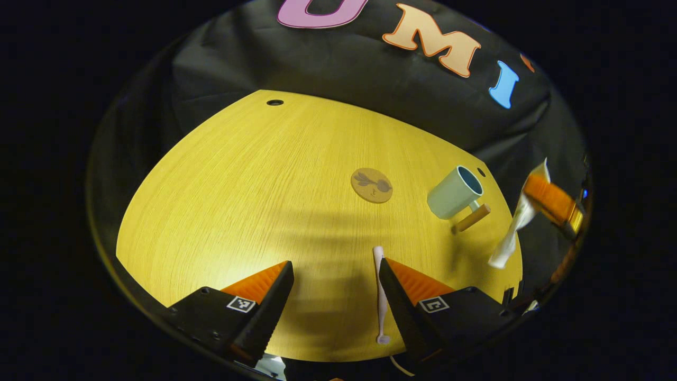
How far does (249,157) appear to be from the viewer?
235 mm

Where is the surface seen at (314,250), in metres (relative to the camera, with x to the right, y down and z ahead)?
(-0.027, 0.071, 0.180)

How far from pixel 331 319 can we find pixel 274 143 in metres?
0.307

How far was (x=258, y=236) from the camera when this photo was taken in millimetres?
169

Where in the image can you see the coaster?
(372, 185)

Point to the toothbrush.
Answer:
(381, 296)

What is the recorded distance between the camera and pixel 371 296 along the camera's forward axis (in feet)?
0.527

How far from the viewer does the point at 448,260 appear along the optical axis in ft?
0.711

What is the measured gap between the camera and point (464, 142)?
0.531 metres

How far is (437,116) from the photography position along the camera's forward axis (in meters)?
0.469

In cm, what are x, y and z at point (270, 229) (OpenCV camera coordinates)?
(-7.8, 4.5, 17.9)

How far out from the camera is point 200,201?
0.542 ft

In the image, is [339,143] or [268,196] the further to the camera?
[339,143]

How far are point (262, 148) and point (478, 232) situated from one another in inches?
19.11

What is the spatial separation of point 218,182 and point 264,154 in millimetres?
92

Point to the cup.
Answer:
(455, 191)

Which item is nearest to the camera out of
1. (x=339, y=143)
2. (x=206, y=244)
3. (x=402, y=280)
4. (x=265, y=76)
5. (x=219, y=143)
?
(x=402, y=280)

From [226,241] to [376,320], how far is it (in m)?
0.201

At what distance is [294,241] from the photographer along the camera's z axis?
180mm

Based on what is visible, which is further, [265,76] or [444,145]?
[444,145]

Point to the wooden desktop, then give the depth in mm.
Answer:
(254, 211), 185 mm
